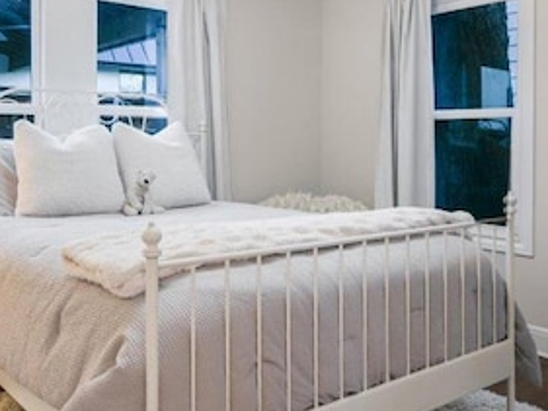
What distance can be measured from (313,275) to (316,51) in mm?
3101

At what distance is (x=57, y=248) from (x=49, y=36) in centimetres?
175

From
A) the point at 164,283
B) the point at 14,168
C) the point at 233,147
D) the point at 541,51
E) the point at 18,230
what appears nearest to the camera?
the point at 164,283

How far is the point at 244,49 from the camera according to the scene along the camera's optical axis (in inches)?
165

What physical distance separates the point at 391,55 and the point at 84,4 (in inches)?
75.4

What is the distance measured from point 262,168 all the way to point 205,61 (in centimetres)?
86

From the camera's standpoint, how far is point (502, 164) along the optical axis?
12.6 feet

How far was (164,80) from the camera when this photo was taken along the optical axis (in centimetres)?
390

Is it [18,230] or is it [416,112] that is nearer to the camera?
[18,230]

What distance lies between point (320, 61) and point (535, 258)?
2.00 m

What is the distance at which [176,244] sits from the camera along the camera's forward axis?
177 cm

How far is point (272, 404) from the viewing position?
1.71m

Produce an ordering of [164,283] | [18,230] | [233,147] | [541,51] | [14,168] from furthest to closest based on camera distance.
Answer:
[233,147] → [541,51] → [14,168] → [18,230] → [164,283]

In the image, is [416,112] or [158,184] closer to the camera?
[158,184]

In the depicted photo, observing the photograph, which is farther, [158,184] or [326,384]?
[158,184]

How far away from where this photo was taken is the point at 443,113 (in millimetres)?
4054

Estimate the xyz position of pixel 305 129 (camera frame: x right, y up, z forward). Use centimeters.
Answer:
(22, 55, 459)

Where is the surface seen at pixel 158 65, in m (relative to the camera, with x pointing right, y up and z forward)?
(-0.72, 0.88, 3.91)

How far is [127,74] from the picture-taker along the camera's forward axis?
148 inches

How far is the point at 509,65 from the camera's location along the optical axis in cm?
374

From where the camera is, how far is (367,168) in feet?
14.5

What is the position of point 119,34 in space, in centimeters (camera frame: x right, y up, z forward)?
(-92, 103, 370)

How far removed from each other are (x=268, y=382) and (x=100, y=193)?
5.13 ft
